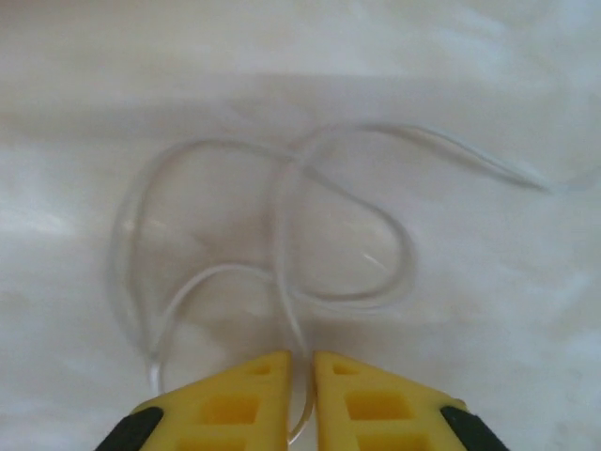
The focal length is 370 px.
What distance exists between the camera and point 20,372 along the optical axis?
0.09m

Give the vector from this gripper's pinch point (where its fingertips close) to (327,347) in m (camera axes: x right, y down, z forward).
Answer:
(0.006, -0.005, 0.003)

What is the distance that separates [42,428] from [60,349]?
0.066 ft

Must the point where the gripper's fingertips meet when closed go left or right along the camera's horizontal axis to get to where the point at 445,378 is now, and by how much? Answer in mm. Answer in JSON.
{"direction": "right", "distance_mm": 39}

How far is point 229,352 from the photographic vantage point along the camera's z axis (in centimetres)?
9.2

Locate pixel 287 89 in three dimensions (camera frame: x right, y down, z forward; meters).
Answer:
(-0.003, -0.034, 0.090)

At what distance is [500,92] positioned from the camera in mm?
97

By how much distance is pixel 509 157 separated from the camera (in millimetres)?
99

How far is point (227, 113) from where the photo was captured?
0.09 metres

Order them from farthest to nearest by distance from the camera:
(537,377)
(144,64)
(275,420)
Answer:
1. (537,377)
2. (144,64)
3. (275,420)

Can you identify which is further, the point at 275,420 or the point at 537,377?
the point at 537,377

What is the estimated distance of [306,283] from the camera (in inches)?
3.69

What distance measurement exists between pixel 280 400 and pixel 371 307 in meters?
0.04

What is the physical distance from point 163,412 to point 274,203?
50 millimetres

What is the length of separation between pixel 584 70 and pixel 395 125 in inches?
2.21

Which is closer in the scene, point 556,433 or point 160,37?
point 160,37

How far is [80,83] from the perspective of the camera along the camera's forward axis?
8.3 cm

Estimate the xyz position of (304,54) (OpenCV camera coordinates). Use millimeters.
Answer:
(1, -42, 89)

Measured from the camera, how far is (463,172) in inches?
3.83

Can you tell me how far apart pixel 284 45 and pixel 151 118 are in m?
0.04

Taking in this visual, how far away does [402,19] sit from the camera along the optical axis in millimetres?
92

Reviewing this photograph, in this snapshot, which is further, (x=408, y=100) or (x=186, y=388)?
(x=408, y=100)

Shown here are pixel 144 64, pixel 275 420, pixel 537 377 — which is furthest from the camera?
pixel 537 377

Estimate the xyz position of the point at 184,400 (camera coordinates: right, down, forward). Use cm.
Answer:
(-2.1, 3.1, 6.7)

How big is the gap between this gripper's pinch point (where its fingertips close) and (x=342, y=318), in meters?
0.02

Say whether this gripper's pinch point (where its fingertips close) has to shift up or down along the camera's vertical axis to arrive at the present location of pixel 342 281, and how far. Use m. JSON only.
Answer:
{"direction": "up", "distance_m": 0.022}

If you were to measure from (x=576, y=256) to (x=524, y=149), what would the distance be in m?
0.04
